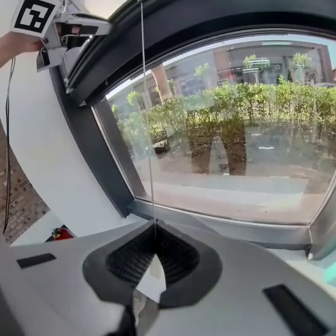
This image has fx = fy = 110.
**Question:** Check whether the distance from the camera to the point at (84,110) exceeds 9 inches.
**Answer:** yes

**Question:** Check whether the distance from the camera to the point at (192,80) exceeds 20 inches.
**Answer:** no

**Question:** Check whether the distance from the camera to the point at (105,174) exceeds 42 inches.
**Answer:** no

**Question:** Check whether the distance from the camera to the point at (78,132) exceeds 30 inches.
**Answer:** no

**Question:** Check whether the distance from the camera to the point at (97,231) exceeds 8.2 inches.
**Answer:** yes

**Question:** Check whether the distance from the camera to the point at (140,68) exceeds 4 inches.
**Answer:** yes

